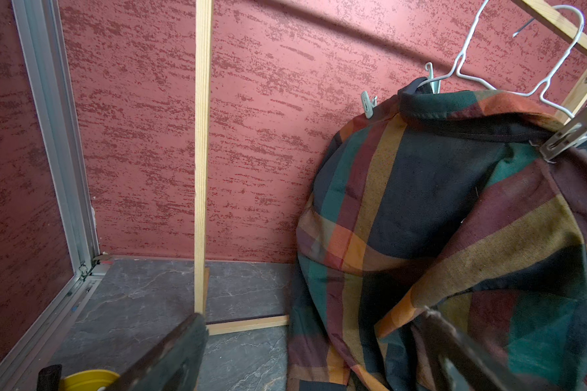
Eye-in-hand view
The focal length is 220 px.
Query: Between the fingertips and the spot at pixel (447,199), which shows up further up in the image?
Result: the spot at pixel (447,199)
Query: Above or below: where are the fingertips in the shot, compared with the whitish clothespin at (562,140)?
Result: below
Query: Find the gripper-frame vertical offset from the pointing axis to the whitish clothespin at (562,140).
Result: up: 4.9 cm
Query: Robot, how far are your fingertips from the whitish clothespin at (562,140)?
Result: approximately 21.2 cm
